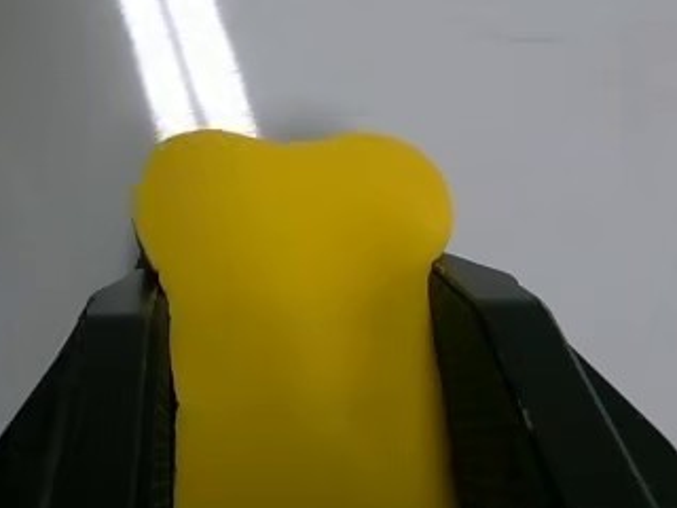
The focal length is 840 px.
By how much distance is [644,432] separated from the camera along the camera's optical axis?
0.07m

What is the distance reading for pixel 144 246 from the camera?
9.0 cm

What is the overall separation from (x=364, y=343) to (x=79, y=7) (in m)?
0.06

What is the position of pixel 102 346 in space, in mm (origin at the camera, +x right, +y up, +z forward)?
(-22, -9, 76)

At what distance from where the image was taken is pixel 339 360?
89mm

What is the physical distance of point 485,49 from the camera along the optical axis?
122mm

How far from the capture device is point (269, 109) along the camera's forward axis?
114mm

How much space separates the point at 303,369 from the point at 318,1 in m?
0.06

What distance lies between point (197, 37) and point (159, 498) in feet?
0.22

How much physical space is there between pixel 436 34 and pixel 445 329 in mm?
51

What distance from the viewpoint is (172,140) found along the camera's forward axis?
0.10 m

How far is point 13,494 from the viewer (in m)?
0.06

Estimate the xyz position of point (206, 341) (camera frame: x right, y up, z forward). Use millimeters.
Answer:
(-14, -9, 87)

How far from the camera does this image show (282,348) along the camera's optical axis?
88 millimetres

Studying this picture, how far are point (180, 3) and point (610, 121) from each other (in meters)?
0.06

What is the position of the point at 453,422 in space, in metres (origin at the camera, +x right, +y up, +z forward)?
(0.011, -0.017, 0.086)

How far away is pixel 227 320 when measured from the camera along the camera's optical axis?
0.09 metres

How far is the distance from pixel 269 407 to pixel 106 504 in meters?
0.03
